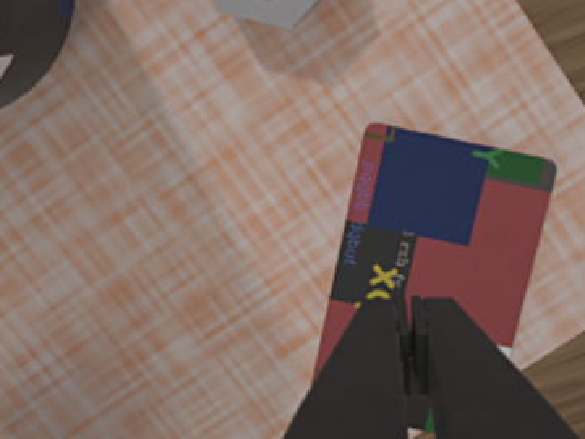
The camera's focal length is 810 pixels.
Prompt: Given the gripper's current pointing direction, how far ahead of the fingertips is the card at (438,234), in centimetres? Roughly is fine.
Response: 7 cm

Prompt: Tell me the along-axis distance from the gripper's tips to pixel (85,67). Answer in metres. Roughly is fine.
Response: 0.07 m

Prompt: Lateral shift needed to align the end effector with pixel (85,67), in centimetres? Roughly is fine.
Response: 8 cm left

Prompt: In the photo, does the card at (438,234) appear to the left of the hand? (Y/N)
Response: N

